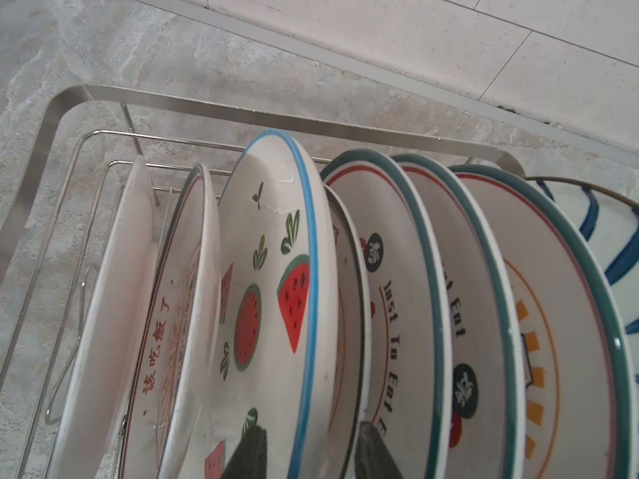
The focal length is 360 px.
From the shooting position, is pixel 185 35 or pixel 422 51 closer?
pixel 185 35

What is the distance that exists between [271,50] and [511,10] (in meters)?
0.24

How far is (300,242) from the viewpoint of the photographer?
0.390 ft

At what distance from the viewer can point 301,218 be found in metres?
0.12

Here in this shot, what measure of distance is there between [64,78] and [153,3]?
0.13m

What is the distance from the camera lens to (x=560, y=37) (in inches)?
14.24

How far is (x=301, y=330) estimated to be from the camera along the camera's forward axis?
107mm

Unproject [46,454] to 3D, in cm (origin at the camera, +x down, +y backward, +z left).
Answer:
(14.1, -24.5, 19.3)

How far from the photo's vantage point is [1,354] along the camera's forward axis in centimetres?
25.7

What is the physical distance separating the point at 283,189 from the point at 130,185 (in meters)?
0.06

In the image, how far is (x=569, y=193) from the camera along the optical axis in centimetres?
18.3

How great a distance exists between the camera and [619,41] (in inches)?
13.88

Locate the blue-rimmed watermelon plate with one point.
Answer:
(285, 293)

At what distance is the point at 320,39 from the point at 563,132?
29.9cm

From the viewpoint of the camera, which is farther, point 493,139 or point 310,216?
point 493,139

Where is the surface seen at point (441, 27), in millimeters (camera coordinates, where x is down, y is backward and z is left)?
(-203, -377, -123)

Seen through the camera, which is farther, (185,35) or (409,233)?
(185,35)

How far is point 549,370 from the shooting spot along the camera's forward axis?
5.12 inches
